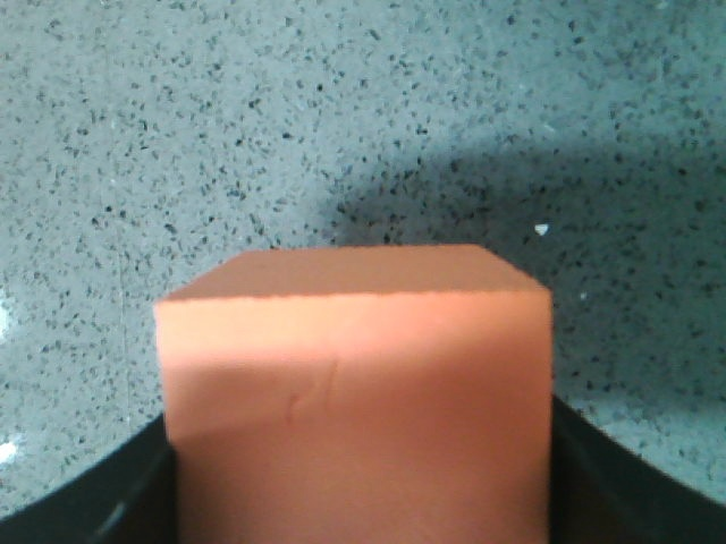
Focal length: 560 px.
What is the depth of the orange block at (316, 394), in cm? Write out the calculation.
Actual span ≈ 5.9 cm
Edges: (165, 394), (550, 394)
Span in pixels = 550 - 165 = 385 px
Depth = focal length * actual span / span in pixels = 560 * 5.9 / 385 = 8.6 cm
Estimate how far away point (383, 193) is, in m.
0.167
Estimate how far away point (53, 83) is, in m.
0.183
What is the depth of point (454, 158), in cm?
16.2
